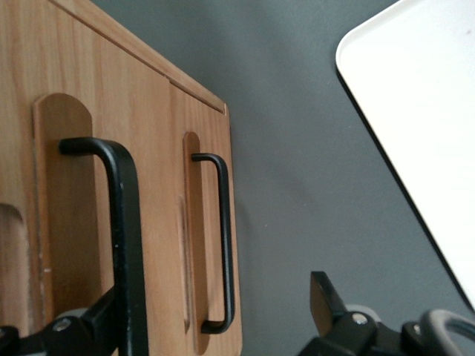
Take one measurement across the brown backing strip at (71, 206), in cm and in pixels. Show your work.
Real span ≈ 2.7 cm
Edges: (38, 208), (95, 205)
Span in pixels = √((95 − 38)² + (208 − 205)²) = 57 px
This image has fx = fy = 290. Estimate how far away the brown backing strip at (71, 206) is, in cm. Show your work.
Distance = focal length × real span ÷ span in pixels = 290 × 2.7 ÷ 57 = 13.7 cm
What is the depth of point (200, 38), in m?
0.403
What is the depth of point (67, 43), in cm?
14.1
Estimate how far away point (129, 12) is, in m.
0.431
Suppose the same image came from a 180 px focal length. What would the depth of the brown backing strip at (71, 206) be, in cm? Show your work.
Distance = focal length × real span ÷ span in pixels = 180 × 2.7 ÷ 57 = 8.5 cm
